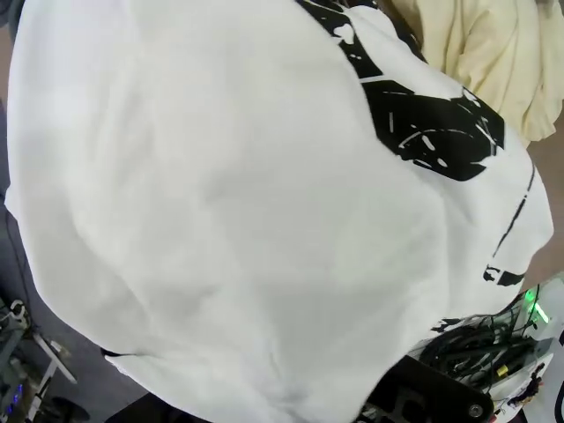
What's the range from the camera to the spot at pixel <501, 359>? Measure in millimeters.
Roughly 765 mm.

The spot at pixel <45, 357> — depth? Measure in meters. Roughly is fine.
Roughly 1.63 m.

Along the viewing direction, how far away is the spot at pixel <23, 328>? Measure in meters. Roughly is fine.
Roughly 1.42 m.

